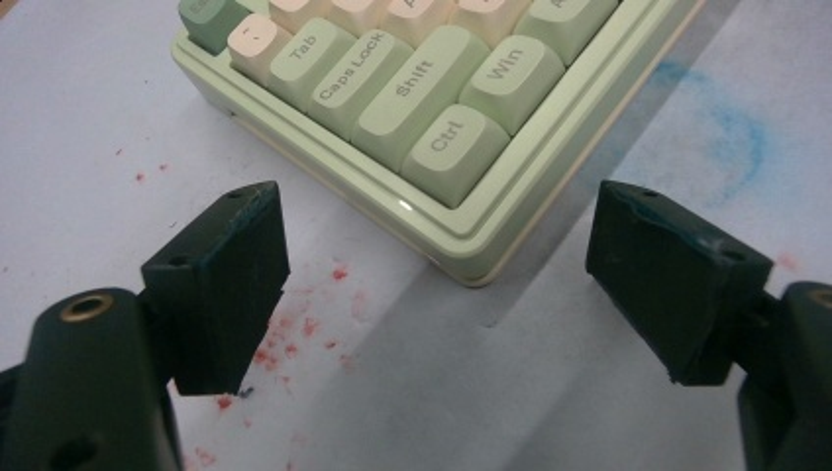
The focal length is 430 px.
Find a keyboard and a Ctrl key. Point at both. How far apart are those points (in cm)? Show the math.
Keyboard: at (440, 103), depth ≈ 10.8 cm
Ctrl key: at (454, 152), depth ≈ 9.8 cm
Gap in the image plane ≈ 1.5 cm
Depth gap = 10.8 − 9.8 = 1.0 cm
Straight-line distance = √(gap in the image plane² + depth gap²) = √(1.5² + 1.0²) = 1.8 cm
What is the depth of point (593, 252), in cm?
10.4
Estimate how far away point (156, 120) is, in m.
0.19
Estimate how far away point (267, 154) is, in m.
0.16
